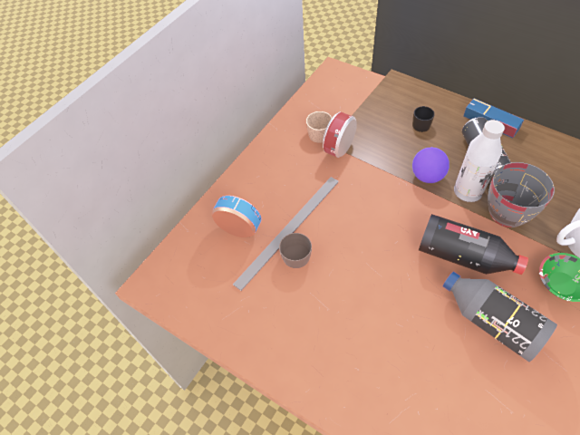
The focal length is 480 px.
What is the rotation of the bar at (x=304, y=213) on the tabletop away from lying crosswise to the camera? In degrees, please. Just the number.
52
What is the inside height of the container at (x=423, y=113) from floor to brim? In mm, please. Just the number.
33
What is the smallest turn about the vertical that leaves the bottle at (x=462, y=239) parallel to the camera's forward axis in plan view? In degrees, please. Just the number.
59
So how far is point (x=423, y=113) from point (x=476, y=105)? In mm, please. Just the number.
108
